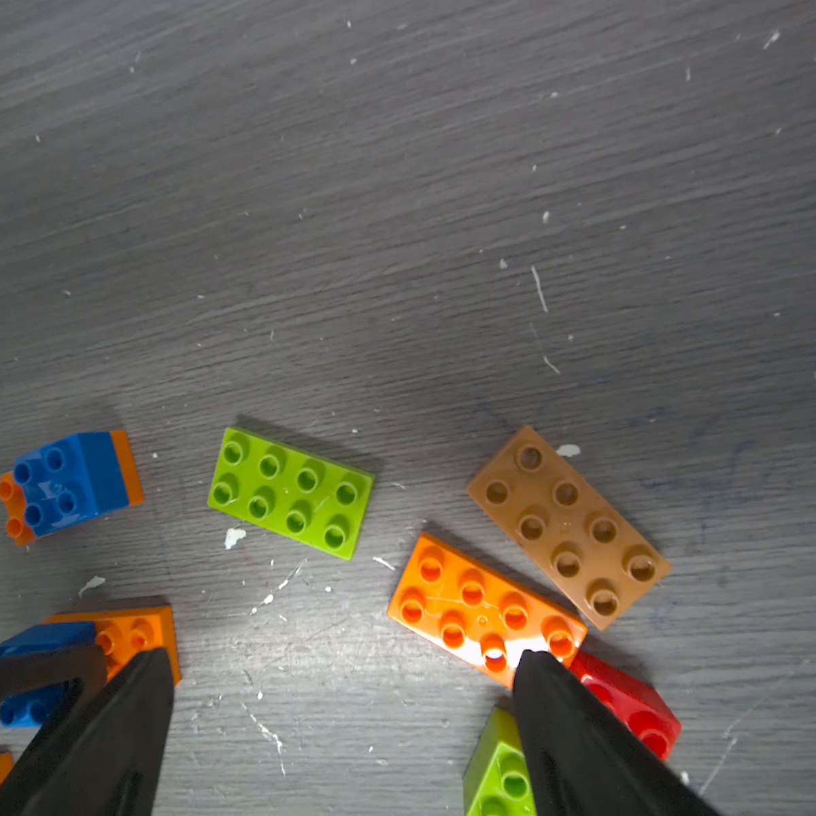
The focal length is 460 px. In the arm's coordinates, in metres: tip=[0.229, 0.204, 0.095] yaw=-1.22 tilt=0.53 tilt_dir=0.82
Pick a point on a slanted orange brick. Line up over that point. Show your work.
Slanted orange brick: pixel (454, 602)
Spot straight below the gripper: (412, 558)
Offset right in the image ≈ 0.016 m
Offset up in the image ≈ -0.014 m
Image right, in the arm's axes = (cos(yaw), sin(yaw)) = (cos(-1.22), sin(-1.22)) = (0.344, -0.939)
Image up, in the arm's axes = (-sin(yaw), cos(yaw)) = (0.939, 0.344)
Move = offset right · image right + offset up · image up = 0.016 · (0.344, -0.939) + (-0.014) · (0.939, 0.344) = (-0.008, -0.020) m
New position = tip + move = (0.229, 0.204) + (-0.008, -0.020) = (0.221, 0.184) m
Length of the move = √((-0.008)² + (-0.020)²) = 0.022 m
Lined up already (within 0.02 m)? 0.022 ≥ 0.02, so no
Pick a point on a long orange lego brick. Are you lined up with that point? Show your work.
Long orange lego brick: pixel (568, 528)
Spot straight below the gripper: (412, 558)
Offset right in the image ≈ 0.054 m
Offset up in the image ≈ 0.013 m
Image right, in the arm's axes = (cos(yaw), sin(yaw)) = (cos(-1.22), sin(-1.22)) = (0.344, -0.939)
Image up, in the arm's axes = (-sin(yaw), cos(yaw)) = (0.939, 0.344)
Move = offset right · image right + offset up · image up = 0.054 · (0.344, -0.939) + 0.013 · (0.939, 0.344) = (0.031, -0.046) m
New position = tip + move = (0.229, 0.204) + (0.031, -0.046) = (0.260, 0.158) m
Length of the move = √(0.031² + (-0.046)²) = 0.055 m
Lined up (within 0.02 m)? 0.055 ≥ 0.02, so no
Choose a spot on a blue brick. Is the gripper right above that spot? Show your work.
Blue brick: pixel (69, 480)
Spot straight below the gripper: (412, 558)
Offset right in the image ≈ -0.131 m
Offset up in the image ≈ 0.023 m
Image right, in the arm's axes = (cos(yaw), sin(yaw)) = (cos(-1.22), sin(-1.22)) = (0.344, -0.939)
Image up, in the arm's axes = (-sin(yaw), cos(yaw)) = (0.939, 0.344)
Move = offset right · image right + offset up · image up = -0.131 · (0.344, -0.939) + 0.023 · (0.939, 0.344) = (-0.023, 0.131) m
New position = tip + move = (0.229, 0.204) + (-0.023, 0.131) = (0.206, 0.335) m
Length of the move = √((-0.023)² + 0.131²) = 0.133 m
Lined up (within 0.02 m)? 0.133 ≥ 0.02, so no
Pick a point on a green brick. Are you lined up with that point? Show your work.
Green brick: pixel (282, 488)
Spot straight below the gripper: (412, 558)
Offset right in the image ≈ -0.051 m
Offset up in the image ≈ 0.022 m
Image right, in the arm's axes = (cos(yaw), sin(yaw)) = (cos(-1.22), sin(-1.22)) = (0.344, -0.939)
Image up, in the arm's axes = (-sin(yaw), cos(yaw)) = (0.939, 0.344)
Move = offset right · image right + offset up · image up = -0.051 · (0.344, -0.939) + 0.022 · (0.939, 0.344) = (0.003, 0.055) m
New position = tip + move = (0.229, 0.204) + (0.003, 0.055) = (0.232, 0.259) m
Length of the move = √(0.003² + 0.055²) = 0.055 m
Lined up (within 0.02 m)? 0.055 ≥ 0.02, so no
